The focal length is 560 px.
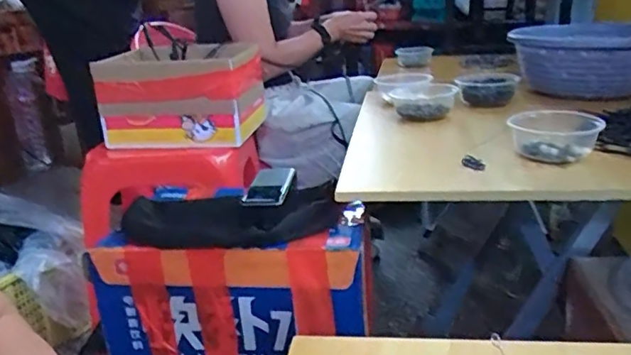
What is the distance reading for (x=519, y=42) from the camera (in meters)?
0.977

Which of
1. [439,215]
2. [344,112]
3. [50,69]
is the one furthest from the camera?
[50,69]

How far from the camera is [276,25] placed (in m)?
1.358

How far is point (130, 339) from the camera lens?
2.322 feet

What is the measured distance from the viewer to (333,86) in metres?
1.607

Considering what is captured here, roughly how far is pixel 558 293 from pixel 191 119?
0.708 metres

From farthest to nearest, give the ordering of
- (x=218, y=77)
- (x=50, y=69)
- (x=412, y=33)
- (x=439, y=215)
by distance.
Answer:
(x=412, y=33), (x=50, y=69), (x=439, y=215), (x=218, y=77)

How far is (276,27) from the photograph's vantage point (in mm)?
1359

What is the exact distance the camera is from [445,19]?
2485 millimetres

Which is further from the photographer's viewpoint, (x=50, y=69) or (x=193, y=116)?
(x=50, y=69)

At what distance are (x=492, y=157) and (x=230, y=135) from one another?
536mm

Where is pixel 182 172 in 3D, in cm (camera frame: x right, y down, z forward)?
(-26.4, -1.1, 111.4)

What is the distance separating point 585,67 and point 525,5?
1.120 m

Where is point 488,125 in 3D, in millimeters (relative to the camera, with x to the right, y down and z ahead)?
(261, -79, 845)

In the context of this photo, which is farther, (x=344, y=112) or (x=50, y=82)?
(x=50, y=82)

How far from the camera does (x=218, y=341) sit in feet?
2.277

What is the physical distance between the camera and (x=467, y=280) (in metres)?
1.474

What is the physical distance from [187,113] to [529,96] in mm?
649

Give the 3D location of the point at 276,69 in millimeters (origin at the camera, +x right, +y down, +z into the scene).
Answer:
(-96, -263, 1368)

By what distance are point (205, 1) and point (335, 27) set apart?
0.334 m

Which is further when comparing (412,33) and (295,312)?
(412,33)

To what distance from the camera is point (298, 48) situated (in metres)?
1.357

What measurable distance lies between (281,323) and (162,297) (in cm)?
14.8
